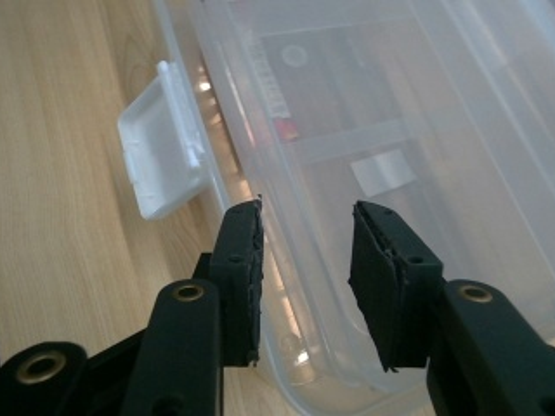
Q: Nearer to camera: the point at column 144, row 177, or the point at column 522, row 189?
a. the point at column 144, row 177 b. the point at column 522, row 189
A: a
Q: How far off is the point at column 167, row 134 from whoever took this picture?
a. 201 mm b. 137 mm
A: a
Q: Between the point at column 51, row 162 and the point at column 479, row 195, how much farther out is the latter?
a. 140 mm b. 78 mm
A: b
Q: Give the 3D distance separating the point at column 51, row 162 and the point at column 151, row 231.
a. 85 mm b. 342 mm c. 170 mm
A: a
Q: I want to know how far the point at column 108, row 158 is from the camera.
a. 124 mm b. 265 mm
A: b
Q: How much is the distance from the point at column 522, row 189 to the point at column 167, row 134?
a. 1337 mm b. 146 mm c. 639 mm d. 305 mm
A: d
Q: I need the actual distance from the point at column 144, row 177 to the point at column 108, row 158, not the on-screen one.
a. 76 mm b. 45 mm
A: a
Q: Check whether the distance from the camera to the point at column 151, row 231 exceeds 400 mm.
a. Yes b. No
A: b
